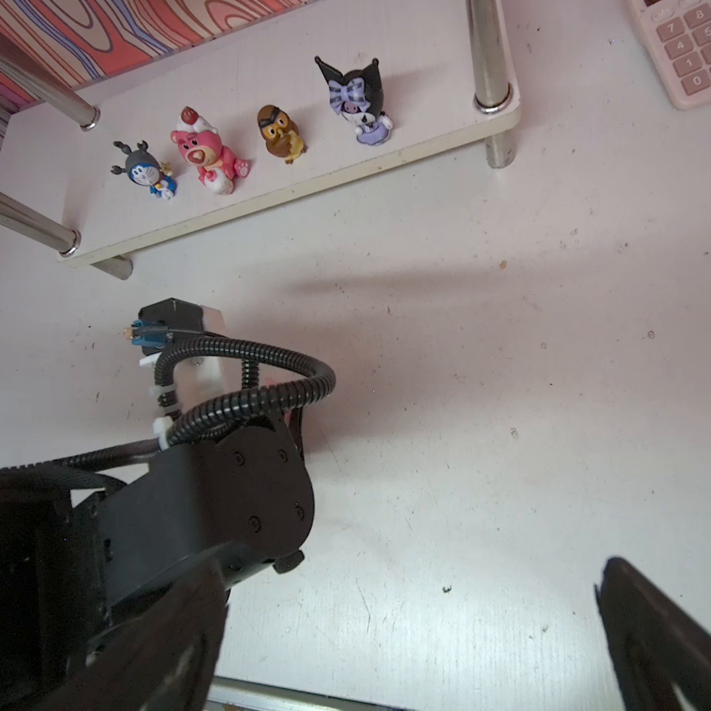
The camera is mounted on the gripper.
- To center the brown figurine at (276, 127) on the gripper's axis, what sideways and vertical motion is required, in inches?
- Left 4.5 inches, then up 3.9 inches
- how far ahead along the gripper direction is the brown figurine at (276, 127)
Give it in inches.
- 12.6 inches
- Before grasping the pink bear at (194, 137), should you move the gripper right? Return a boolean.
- False
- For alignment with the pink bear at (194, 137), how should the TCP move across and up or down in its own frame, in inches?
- Left 7.4 inches, then up 3.6 inches
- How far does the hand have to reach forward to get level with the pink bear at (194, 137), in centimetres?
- 32.2 centimetres
